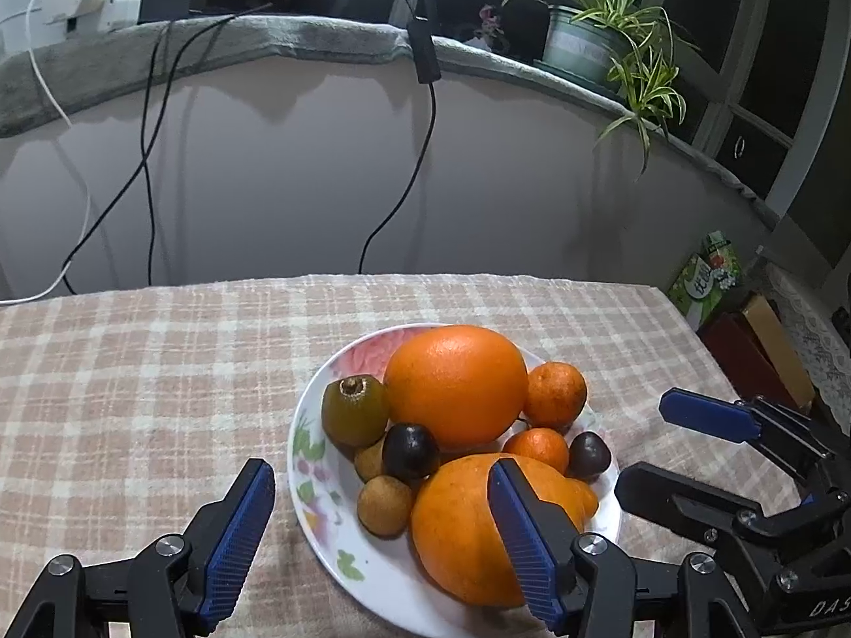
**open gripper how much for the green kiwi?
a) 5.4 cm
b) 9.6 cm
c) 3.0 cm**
c) 3.0 cm

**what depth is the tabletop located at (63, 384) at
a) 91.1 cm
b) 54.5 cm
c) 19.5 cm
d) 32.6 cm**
c) 19.5 cm

